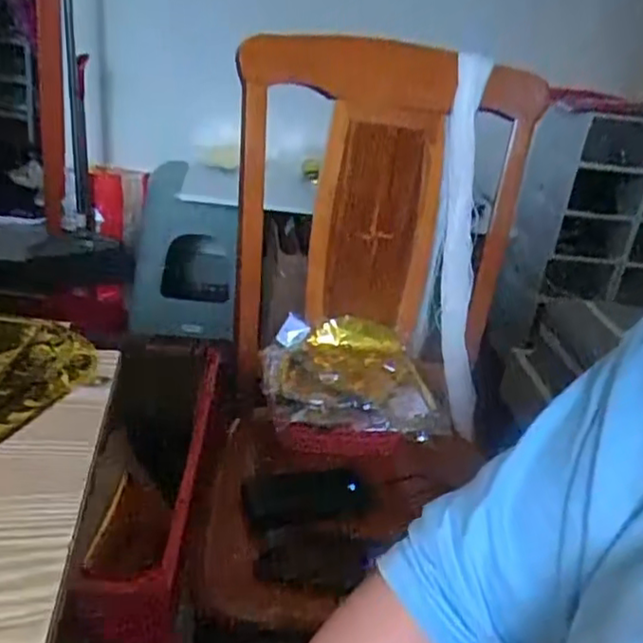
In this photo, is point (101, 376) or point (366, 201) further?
point (366, 201)

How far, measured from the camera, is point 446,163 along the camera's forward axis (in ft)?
3.797

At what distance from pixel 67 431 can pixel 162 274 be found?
2040mm

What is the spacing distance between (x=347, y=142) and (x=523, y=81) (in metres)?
0.320

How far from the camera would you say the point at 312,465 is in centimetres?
88.2

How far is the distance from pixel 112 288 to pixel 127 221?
1.263ft

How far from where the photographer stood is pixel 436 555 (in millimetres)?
346

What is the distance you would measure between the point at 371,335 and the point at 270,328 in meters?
1.185

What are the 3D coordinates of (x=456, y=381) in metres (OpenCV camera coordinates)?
(0.235, 0.105, 1.167)

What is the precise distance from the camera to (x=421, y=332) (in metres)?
1.145

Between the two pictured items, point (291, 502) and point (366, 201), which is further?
point (366, 201)

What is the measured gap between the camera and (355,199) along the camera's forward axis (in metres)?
1.074

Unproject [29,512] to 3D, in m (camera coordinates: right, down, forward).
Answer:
(-0.149, 0.098, 0.343)

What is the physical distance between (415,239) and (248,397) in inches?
15.84

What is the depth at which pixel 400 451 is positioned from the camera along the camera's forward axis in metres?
0.922

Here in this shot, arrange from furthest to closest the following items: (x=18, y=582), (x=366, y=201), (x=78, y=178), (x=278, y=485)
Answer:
1. (x=78, y=178)
2. (x=366, y=201)
3. (x=278, y=485)
4. (x=18, y=582)

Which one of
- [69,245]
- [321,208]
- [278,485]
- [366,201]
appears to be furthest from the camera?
[69,245]

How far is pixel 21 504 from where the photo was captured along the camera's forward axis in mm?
348

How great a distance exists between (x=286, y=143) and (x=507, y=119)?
1.224m

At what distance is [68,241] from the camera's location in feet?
7.827

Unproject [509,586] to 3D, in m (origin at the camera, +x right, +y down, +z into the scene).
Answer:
(0.090, 0.127, 0.321)

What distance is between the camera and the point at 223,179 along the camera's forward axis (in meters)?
2.028
